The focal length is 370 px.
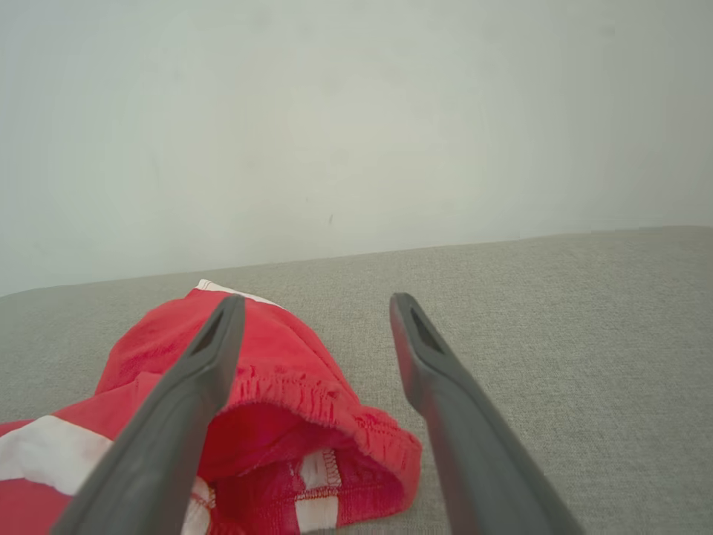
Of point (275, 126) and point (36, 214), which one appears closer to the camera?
point (275, 126)

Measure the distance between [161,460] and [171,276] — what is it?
46.0 cm

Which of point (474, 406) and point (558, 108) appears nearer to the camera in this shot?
point (474, 406)

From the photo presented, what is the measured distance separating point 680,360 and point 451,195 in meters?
0.390

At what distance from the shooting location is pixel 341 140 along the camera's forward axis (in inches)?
21.89

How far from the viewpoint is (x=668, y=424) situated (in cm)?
18.9

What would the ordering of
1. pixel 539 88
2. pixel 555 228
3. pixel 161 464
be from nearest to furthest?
pixel 161 464, pixel 539 88, pixel 555 228

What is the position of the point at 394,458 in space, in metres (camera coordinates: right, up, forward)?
(0.015, -0.074, 0.136)

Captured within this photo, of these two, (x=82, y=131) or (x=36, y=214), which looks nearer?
(x=82, y=131)

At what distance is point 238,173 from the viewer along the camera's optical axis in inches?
23.20

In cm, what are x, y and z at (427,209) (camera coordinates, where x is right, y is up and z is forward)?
(11.2, 8.9, 58.6)

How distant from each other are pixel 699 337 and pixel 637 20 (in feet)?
1.405

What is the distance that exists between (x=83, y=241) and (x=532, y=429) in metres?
0.789

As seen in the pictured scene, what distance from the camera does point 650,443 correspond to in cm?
18.0

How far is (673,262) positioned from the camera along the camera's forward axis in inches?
13.32

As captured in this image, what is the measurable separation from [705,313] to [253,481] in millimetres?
326

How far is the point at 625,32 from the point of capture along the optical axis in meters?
0.473

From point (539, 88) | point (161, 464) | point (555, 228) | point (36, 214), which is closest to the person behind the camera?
point (161, 464)

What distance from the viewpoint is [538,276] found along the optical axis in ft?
1.109

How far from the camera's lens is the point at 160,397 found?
0.069m

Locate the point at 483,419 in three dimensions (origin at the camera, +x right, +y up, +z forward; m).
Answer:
(0.024, -0.029, 0.068)

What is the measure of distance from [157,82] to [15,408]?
1.596 ft

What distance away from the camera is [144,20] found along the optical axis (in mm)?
512
